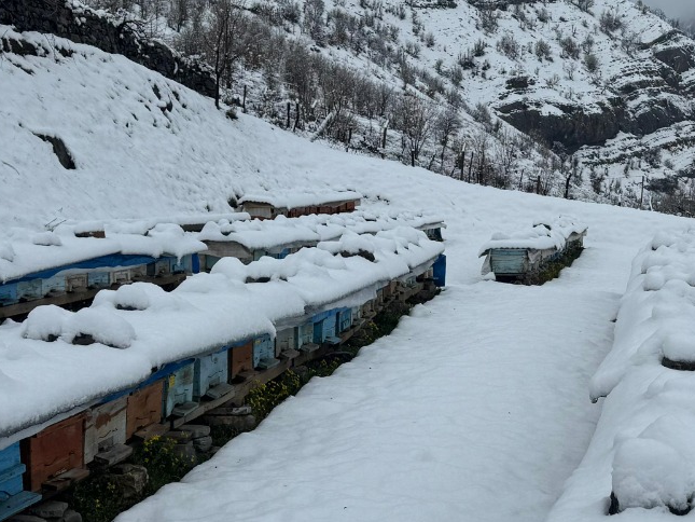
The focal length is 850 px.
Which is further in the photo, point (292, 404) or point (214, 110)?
point (214, 110)

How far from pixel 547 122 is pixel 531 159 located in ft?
67.3

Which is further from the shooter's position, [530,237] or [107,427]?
[530,237]

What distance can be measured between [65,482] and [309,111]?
32.5 m

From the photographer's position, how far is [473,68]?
3080 inches

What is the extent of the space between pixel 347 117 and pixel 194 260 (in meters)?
26.7

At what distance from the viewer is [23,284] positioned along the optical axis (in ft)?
31.2

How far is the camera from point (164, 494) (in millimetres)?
4994

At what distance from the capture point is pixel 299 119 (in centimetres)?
3493

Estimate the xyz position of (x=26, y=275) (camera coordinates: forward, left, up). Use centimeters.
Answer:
(934, 312, -17)

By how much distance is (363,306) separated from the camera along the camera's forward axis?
9.07 metres

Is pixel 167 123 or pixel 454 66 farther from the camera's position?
pixel 454 66

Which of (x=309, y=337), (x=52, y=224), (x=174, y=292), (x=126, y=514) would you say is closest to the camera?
(x=126, y=514)

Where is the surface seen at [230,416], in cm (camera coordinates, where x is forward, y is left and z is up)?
(607, 77, -108)

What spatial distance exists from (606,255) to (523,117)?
59073 millimetres

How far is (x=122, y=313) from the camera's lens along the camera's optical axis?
5365 mm

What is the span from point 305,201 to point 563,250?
18.0 feet

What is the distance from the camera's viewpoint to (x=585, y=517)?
2934 mm

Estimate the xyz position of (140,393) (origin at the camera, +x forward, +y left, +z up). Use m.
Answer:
(5.11, 1.13, -0.76)

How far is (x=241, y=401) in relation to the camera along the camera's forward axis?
6382 mm

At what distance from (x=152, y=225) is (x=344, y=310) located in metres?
5.68

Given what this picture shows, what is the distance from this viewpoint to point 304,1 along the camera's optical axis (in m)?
63.3

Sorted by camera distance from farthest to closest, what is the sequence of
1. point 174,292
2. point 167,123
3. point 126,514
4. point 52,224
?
point 167,123 > point 52,224 > point 174,292 > point 126,514
